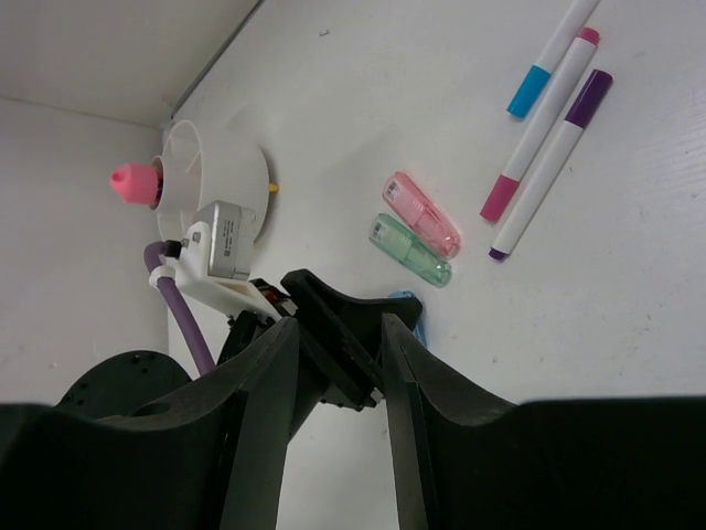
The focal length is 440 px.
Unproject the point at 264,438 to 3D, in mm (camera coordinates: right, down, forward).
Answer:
(-19, 36, 91)

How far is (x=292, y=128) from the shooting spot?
0.488 meters

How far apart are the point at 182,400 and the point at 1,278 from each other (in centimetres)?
79.9

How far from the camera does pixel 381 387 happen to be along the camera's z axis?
10.65 inches

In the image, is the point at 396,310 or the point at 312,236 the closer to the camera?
the point at 396,310

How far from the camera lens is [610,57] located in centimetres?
24.2

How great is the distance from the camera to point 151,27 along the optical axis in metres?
0.613

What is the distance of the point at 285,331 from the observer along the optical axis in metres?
0.125

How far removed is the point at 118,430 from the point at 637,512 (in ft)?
0.146

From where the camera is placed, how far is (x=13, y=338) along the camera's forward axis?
673 mm

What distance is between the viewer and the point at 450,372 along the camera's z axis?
93mm

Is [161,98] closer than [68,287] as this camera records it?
No

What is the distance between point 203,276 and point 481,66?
0.775 feet

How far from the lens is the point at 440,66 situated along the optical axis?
0.332 m

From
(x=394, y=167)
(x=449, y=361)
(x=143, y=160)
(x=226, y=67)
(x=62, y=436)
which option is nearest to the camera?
(x=62, y=436)

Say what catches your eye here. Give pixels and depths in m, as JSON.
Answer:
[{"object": "purple cap", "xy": [589, 98], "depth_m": 0.245}, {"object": "blue cap", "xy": [530, 92], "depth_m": 0.271}, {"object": "pink cap", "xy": [500, 198], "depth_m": 0.284}]

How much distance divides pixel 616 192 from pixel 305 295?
18.2 cm

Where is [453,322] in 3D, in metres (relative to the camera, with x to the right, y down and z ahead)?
(0.072, 0.040, 0.317)
